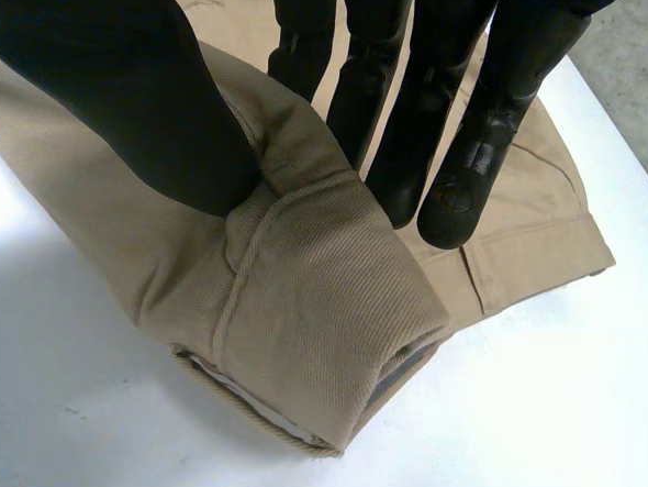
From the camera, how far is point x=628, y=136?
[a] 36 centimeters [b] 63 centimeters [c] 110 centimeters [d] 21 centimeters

b

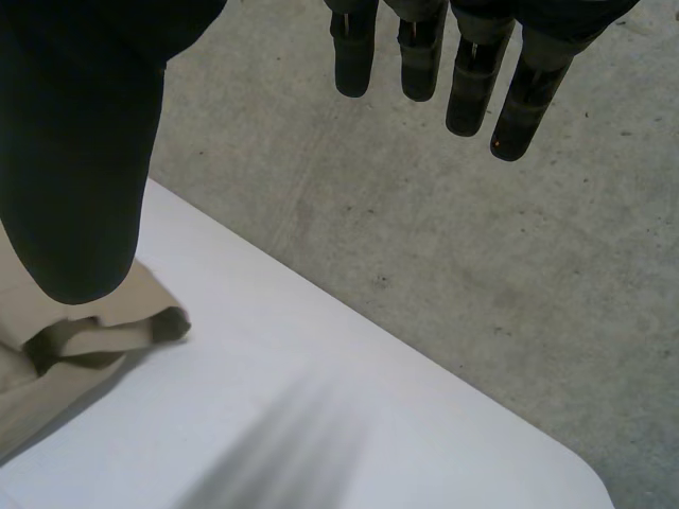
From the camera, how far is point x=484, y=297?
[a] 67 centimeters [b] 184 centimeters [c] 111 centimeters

a

